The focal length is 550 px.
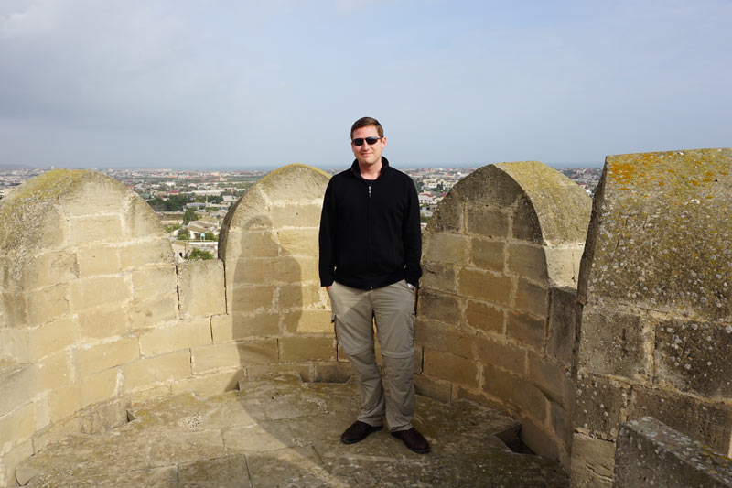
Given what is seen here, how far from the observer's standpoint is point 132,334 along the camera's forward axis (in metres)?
4.28

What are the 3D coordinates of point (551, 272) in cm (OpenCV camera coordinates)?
(121, 19, 360)

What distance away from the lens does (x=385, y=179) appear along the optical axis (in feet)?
11.5

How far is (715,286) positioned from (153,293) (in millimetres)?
3769

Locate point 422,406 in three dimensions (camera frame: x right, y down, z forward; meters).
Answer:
(0.44, 1.27, 4.33)

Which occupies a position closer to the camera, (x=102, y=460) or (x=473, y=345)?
(x=102, y=460)

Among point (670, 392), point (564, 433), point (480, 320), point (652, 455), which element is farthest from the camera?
point (480, 320)

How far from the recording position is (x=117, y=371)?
4215 mm

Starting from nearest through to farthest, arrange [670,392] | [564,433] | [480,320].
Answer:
[670,392] < [564,433] < [480,320]

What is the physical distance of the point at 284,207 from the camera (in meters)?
4.70

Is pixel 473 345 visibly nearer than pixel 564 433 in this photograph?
No

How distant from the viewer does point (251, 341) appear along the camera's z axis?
480 cm

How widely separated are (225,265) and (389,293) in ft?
5.53

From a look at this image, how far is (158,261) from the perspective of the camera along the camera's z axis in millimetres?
4336

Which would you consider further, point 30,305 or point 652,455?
point 30,305

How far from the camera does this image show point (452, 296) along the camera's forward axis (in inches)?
172

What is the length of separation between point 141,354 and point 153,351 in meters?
0.09

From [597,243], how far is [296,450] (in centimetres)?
238

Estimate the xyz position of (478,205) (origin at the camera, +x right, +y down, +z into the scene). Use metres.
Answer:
(0.83, -0.29, 4.09)

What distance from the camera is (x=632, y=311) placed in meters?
2.14

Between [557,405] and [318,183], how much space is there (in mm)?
2544

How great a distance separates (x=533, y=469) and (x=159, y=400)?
113 inches

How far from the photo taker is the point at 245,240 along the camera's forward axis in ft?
15.2
